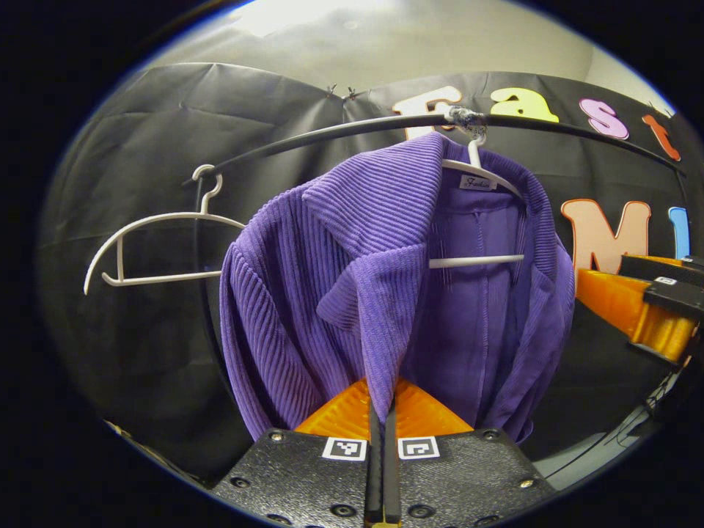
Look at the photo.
the black rail at (325, 136) to the purple jacket at (354, 287) straight line (cm): 20
direct distance the spot at pixel (267, 250)–the spot at pixel (287, 407) (cm): 10
the black rail at (325, 136) depth from viewpoint (cm): 22
proximity winner the purple jacket at (354, 287) vs the spot at pixel (304, 438): spot at pixel (304, 438)
greater camera distance (the spot at pixel (287, 407), the spot at pixel (556, 408)): spot at pixel (556, 408)
